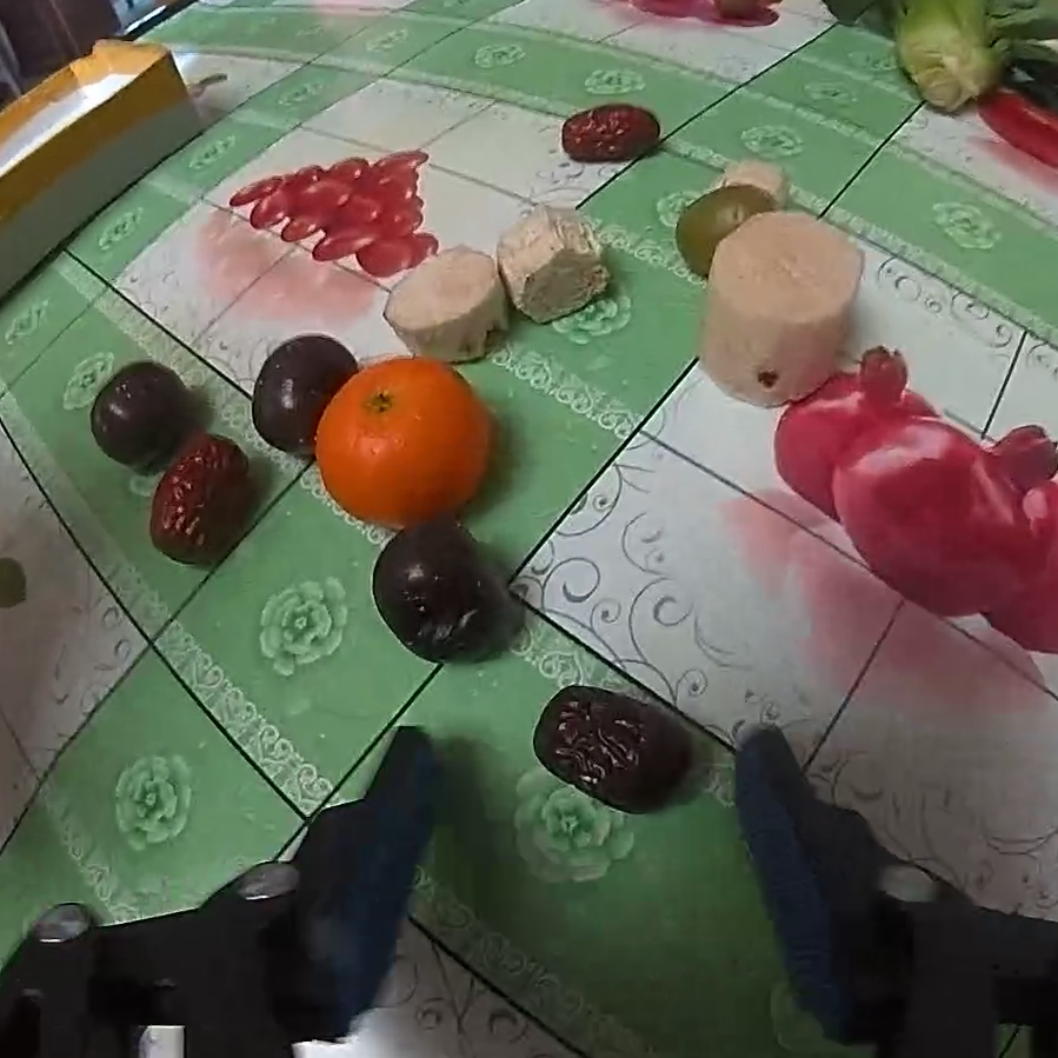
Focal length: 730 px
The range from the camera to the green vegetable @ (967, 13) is 19 centimeters.
